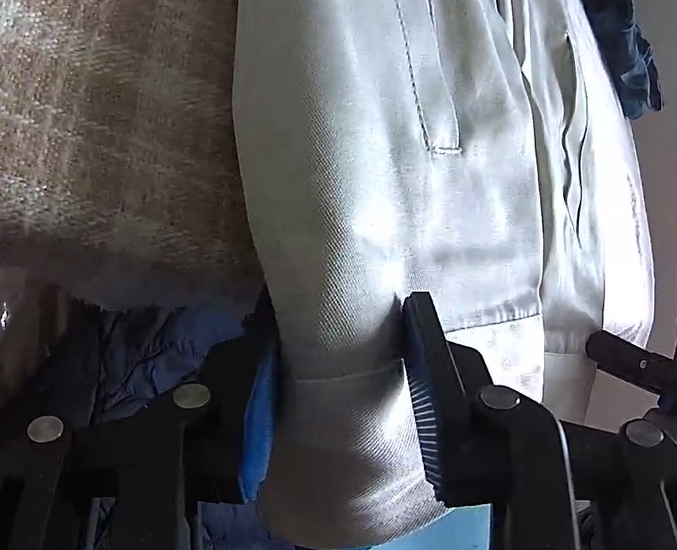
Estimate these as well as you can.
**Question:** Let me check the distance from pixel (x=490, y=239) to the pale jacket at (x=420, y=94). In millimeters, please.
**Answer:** Pixel (x=490, y=239) and the pale jacket at (x=420, y=94) are 59 millimeters apart.

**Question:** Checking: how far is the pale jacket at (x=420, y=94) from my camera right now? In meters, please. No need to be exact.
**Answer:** Looking through the camera, the pale jacket at (x=420, y=94) is about 0.15 meters away.

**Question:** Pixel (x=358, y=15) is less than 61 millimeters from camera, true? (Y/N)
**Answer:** N.

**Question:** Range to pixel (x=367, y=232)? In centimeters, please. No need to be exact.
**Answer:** In this image, the depth of pixel (x=367, y=232) is roughly 11 centimeters.

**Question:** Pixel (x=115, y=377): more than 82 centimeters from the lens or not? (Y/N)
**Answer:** N.

